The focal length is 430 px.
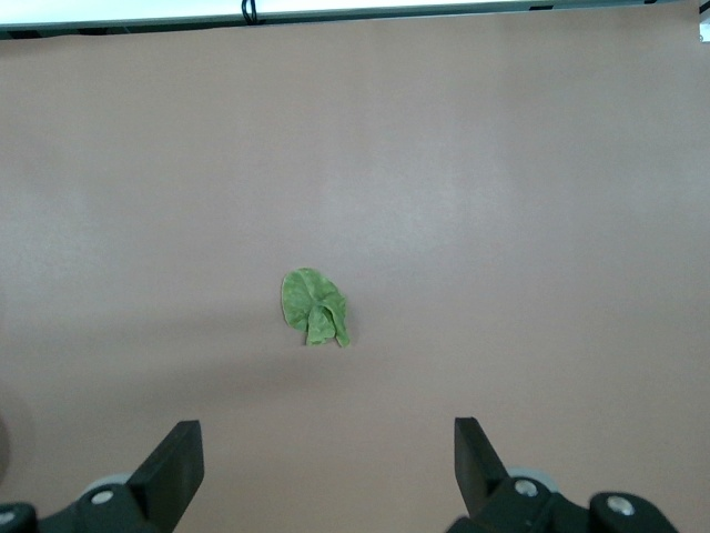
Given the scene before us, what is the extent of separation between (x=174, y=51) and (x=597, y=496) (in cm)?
70.8

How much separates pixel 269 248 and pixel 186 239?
119 millimetres

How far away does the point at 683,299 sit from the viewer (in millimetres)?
651

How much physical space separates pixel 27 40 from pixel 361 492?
2.665 ft

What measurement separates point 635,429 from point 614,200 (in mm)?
352

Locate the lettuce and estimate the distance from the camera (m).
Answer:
(314, 307), 0.620 m

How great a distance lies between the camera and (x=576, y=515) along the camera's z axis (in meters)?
0.101

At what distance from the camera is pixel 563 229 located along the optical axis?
0.640 metres

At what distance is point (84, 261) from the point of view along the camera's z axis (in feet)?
2.022

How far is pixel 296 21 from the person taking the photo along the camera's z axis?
2.048 ft

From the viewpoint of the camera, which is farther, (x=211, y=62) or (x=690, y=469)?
(x=690, y=469)

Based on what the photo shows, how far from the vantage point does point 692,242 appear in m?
0.649

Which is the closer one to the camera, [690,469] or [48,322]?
[48,322]

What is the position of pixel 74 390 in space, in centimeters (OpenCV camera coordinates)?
(-41.3, 17.8, 62.1)

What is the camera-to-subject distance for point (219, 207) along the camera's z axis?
0.621m

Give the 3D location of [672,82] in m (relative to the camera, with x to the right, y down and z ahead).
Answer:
(0.474, -0.279, 0.640)

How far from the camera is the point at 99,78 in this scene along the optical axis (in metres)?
0.611
